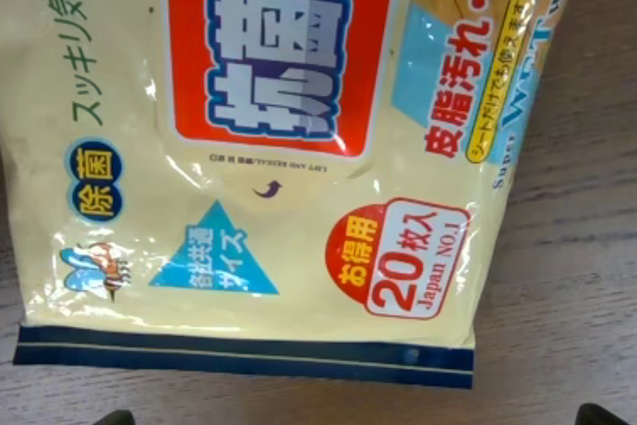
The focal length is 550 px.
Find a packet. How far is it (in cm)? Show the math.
Pixel: (260, 91)
Edge pixels: (5, 163), (514, 163)
Span in pixels = 514 - 5 = 509 px
Real span ~ 11.8 cm
Distance from the camera = focal length * real span / span in pixels = 550 * 11.8 / 509 = 12.8 cm
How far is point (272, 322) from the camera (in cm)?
15.8
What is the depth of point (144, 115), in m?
0.119
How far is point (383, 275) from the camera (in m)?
0.147
